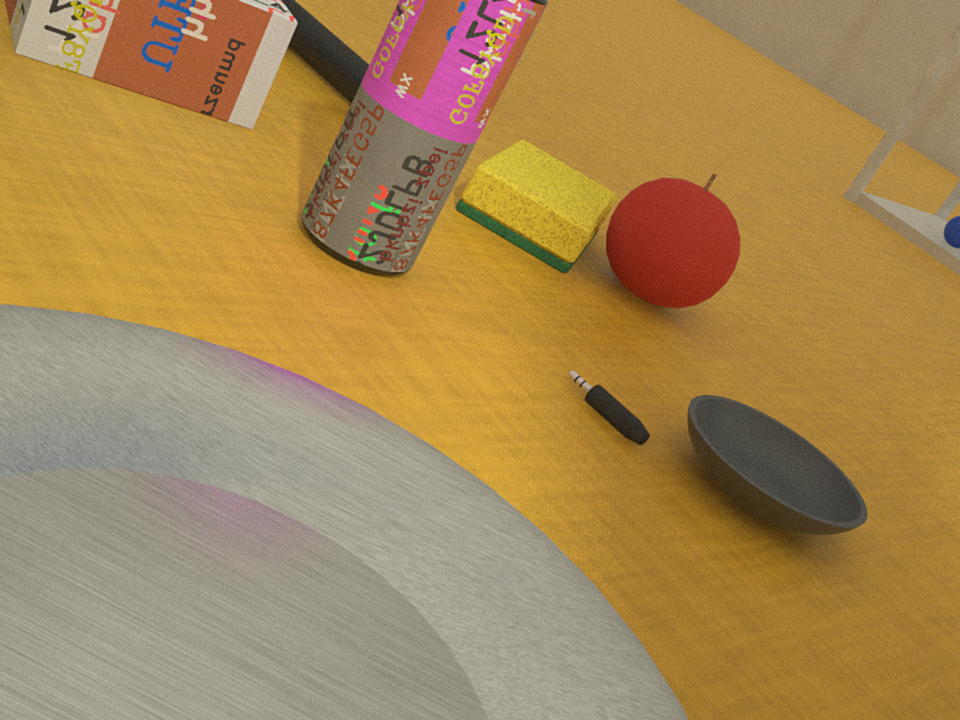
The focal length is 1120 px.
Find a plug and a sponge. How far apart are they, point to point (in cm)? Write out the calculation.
Plug: pixel (612, 410), depth ≈ 45.9 cm
Sponge: pixel (537, 204), depth ≈ 59.3 cm
Difference in the image plane ≈ 10.5 cm
Depth difference = 59.3 − 45.9 = 13.4 cm
Distance = √(difference in the image plane² + depth difference²) = √(10.5² + 13.4²) = 17.0 cm
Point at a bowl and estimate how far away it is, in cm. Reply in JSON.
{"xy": [772, 468], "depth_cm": 49.5}
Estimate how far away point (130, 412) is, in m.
0.296
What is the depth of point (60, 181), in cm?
41.2
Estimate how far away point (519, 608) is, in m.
0.303
